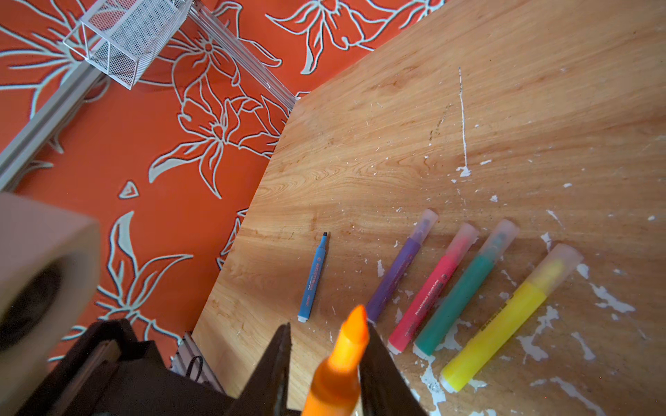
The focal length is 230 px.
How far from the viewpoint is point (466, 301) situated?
0.199 m

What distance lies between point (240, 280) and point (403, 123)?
0.440 m

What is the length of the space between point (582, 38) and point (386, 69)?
0.294m

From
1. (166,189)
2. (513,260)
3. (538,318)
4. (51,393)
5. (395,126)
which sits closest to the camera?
(51,393)

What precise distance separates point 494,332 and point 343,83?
0.574m

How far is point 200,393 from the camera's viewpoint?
9.4 centimetres

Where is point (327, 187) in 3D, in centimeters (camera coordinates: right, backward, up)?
(0.5, -43.6, 2.4)

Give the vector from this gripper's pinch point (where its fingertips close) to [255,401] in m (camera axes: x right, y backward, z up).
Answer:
(-0.017, 0.035, 0.003)

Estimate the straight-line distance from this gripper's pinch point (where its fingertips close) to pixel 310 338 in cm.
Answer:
24.5

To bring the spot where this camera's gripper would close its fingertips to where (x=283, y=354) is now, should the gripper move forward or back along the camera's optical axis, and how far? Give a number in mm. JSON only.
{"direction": "back", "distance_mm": 19}

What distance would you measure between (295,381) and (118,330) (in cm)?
24.5

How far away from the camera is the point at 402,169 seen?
0.325 meters

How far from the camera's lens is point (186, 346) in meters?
0.546

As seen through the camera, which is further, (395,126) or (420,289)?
(395,126)

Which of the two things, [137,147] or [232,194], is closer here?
[137,147]

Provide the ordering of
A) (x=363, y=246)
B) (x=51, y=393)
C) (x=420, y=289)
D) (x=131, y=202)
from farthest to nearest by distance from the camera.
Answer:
(x=131, y=202)
(x=363, y=246)
(x=420, y=289)
(x=51, y=393)

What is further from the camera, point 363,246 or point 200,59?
point 200,59

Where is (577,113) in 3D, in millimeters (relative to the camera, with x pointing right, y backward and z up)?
(226, -209, 74)

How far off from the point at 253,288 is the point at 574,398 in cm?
43.3

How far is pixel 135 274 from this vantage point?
53.5 centimetres

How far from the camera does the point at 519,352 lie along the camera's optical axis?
16.8cm

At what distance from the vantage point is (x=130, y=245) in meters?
0.533

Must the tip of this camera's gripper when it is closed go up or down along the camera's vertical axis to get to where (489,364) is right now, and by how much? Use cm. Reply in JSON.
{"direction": "down", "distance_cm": 6.5}

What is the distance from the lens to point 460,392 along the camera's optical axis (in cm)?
18.1

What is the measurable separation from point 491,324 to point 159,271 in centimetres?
65.8

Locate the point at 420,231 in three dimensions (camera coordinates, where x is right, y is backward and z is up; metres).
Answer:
(0.103, -0.254, -0.031)

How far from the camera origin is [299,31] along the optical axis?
61.7 cm
